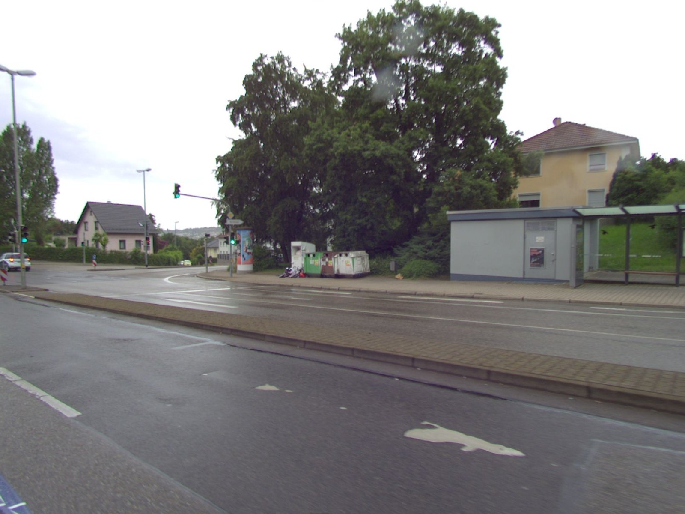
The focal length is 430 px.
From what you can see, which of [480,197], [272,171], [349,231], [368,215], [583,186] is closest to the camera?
[480,197]

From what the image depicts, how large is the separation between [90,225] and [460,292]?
66.0 metres

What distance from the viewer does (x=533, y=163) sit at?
1022 inches

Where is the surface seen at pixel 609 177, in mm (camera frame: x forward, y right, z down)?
(34503, 20855, -6084)

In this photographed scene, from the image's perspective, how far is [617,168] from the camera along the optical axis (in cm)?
3422

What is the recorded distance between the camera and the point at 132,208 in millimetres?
71145

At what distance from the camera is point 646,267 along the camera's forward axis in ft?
63.9

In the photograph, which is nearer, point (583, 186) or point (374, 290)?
point (374, 290)

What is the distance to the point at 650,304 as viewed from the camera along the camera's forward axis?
1256cm

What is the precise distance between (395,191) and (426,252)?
6754 millimetres

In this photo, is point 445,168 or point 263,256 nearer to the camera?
point 445,168

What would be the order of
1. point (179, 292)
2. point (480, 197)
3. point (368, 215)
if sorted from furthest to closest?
point (368, 215) > point (480, 197) > point (179, 292)

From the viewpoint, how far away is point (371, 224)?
25898mm

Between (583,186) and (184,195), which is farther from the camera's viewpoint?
(583,186)

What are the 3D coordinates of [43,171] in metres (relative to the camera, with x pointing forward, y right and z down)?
(53.88, -39.05, -10.77)

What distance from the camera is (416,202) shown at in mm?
28674

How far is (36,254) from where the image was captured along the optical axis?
5246 cm

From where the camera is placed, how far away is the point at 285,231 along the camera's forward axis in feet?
120

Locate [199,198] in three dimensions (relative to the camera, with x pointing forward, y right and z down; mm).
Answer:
(26842, -9151, -3618)

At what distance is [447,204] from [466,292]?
32.3ft

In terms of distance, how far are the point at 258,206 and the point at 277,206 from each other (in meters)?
3.78

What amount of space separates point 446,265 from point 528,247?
556 cm

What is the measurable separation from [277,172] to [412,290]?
17.1m
